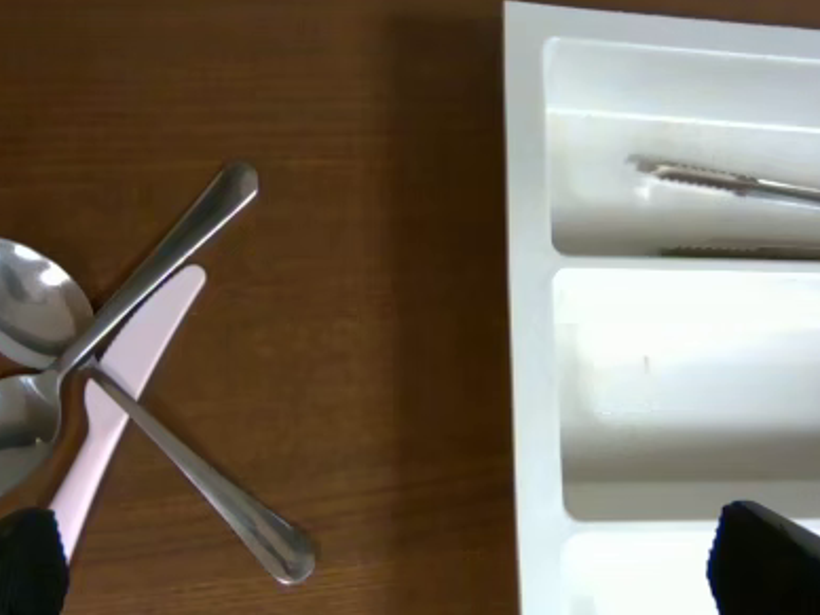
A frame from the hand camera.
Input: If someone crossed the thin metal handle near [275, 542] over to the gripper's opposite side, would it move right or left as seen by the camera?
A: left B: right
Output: B
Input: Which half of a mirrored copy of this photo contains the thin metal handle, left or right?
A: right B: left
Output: A
